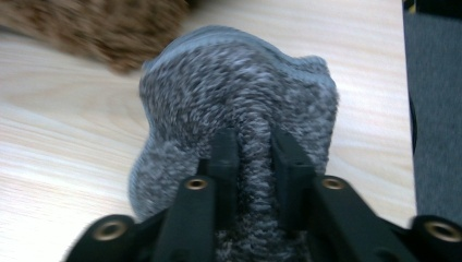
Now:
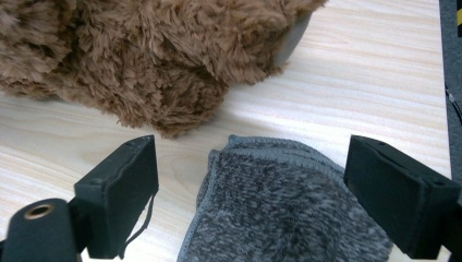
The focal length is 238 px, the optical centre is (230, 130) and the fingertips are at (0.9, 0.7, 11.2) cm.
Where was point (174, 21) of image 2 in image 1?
out of view
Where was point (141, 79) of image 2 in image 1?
out of view
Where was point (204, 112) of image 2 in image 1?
[159, 35]
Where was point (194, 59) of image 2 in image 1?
out of view
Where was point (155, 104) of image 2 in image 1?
[95, 11]
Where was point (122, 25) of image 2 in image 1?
out of view
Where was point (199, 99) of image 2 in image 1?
[152, 14]
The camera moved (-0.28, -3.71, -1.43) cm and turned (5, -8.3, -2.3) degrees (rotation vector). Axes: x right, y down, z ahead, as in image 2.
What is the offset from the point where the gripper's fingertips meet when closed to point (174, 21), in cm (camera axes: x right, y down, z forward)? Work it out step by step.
Match in image 1: out of view, so can't triangulate
Estimated depth: about 11.8 cm
Right of the camera = (x - centre x) * depth / focal length = (174 - 230) * 11.8 / 238 = -2.8 cm
Down from the camera = (y - centre y) * depth / focal length = (21 - 130) * 11.8 / 238 = -5.4 cm
Offset = (right, down, depth) - fingertips = (-2.8, -5.4, 11.8) - (0.9, 0.7, 11.2) = (-3.7, -6.1, 0.6) cm
Is that point where the fingertips would close? no
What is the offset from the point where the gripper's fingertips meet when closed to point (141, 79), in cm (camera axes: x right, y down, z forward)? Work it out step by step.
Match in image 1: out of view, so can't triangulate
Estimated depth: about 14.9 cm
Right of the camera = (x - centre x) * depth / focal length = (141 - 230) * 14.9 / 238 = -5.6 cm
Down from the camera = (y - centre y) * depth / focal length = (79 - 130) * 14.9 / 238 = -3.2 cm
Offset = (right, down, depth) - fingertips = (-5.6, -3.2, 14.9) - (0.9, 0.7, 11.2) = (-6.5, -3.9, 3.7) cm
Is that point where the fingertips would close? no
